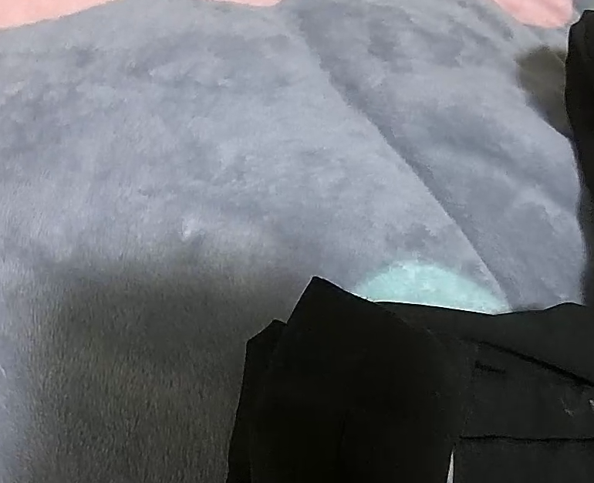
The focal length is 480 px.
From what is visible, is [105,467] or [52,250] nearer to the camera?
[105,467]

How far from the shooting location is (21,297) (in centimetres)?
13.6

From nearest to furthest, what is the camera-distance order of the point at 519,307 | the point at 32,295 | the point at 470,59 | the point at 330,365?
the point at 330,365 → the point at 32,295 → the point at 519,307 → the point at 470,59

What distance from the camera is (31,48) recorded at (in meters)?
0.188

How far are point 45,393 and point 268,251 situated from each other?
0.085 meters

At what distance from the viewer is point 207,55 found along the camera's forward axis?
20.6 cm

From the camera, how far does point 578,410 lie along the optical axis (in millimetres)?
137

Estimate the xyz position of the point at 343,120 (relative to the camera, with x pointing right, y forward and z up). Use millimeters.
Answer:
(19, 206, 54)

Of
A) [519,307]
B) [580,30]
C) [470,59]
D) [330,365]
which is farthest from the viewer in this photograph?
[470,59]

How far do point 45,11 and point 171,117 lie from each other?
111 millimetres

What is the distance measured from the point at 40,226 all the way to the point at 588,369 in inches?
7.79

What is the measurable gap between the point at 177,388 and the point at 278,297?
4.3cm

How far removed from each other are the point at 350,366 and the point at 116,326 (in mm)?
74

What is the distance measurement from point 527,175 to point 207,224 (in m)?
0.156

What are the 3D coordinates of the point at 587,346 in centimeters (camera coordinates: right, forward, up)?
(10.4, 14.6, -3.3)

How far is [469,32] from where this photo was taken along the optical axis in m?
0.279

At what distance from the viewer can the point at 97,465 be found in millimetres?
117

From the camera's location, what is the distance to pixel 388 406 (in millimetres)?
101

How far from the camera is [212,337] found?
0.463 ft

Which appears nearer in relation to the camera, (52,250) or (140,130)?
(52,250)

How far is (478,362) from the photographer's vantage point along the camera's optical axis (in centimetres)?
13.9

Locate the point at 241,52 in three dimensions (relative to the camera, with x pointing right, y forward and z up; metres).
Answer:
(-0.027, 0.213, 0.090)

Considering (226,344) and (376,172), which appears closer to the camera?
(226,344)
